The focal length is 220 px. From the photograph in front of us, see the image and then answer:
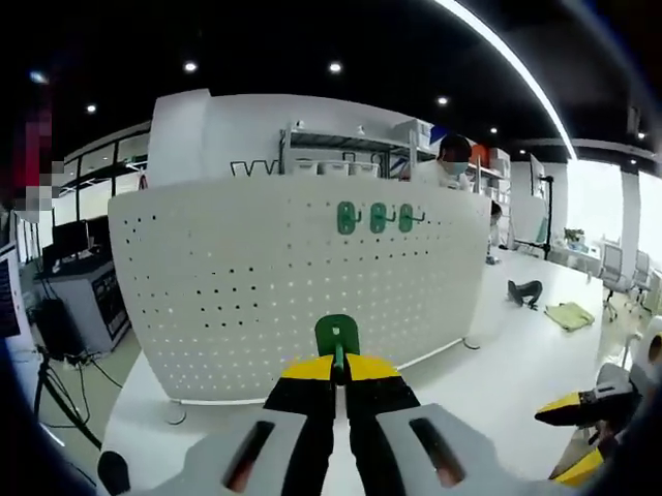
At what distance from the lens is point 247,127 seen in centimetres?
217.4

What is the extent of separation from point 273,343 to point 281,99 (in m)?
2.909

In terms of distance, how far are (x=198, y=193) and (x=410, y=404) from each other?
280 mm

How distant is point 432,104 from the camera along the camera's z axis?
2.727 meters

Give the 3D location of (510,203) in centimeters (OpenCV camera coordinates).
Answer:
(373.4, -107.0, 348.6)

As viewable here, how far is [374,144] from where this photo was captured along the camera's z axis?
2.404m

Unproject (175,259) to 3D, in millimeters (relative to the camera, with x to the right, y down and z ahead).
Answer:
(-206, 9, 226)

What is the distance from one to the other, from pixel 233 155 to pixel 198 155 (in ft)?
1.457

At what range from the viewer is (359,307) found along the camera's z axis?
0.335m

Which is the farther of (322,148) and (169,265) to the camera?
(322,148)

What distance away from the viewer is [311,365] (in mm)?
94

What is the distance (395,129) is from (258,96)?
195.7 cm

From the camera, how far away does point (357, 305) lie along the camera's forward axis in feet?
1.091

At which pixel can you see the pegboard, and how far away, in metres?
[260, 289], 0.275 metres

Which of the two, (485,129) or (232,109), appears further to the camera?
(485,129)

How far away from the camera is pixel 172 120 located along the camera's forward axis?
1614 millimetres

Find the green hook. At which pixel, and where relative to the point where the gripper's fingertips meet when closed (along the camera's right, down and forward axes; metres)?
[337,338], offset (0.004, 0.000, -0.001)

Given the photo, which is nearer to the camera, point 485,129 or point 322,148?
point 322,148

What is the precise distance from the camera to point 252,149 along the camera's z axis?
7.419 ft
